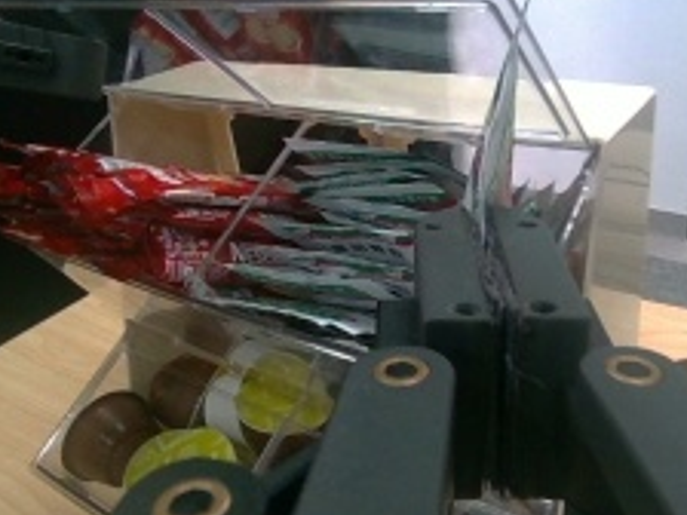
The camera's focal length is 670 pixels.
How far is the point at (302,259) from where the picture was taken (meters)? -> roughly 0.259 meters
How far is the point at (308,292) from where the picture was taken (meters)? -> roughly 0.245 meters
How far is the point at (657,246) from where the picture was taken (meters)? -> roughly 1.769 meters
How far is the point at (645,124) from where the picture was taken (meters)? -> roughly 0.241 meters
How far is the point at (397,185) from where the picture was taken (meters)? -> roughly 0.267 meters
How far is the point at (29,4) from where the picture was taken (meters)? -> roughly 0.282 meters
